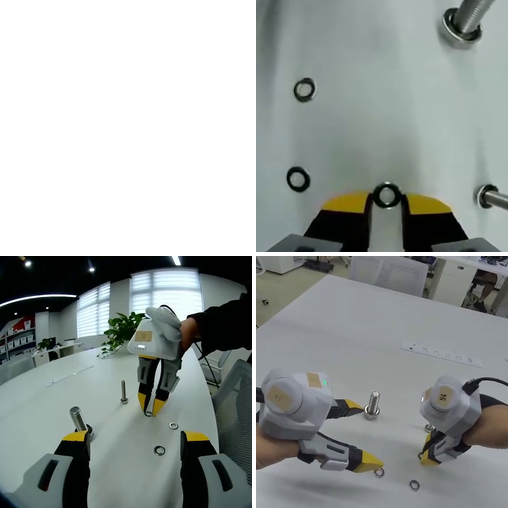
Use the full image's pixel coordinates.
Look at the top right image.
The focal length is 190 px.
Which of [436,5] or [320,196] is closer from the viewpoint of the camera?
[320,196]

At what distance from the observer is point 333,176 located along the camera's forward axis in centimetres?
12.7

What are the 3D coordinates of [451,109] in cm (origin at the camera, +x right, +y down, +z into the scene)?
(5.1, -1.1, 13.4)

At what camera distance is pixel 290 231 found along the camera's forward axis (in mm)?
120

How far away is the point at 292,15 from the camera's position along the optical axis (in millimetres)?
146

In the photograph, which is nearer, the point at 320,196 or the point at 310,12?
the point at 320,196

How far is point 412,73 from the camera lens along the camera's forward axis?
13.8 cm

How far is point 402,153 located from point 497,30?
0.15 metres

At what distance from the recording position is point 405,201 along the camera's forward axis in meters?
0.10

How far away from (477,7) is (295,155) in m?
0.16

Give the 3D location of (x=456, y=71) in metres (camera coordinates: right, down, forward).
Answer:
(0.059, -0.043, 0.139)

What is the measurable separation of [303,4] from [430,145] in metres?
0.17

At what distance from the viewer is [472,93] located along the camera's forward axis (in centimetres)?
13.6

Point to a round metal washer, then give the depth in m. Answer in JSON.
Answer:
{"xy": [386, 197], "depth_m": 0.125}

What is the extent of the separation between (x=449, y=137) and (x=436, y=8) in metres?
0.12

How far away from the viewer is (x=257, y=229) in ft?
0.39

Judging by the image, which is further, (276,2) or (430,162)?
(276,2)

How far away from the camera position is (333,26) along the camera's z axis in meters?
0.14
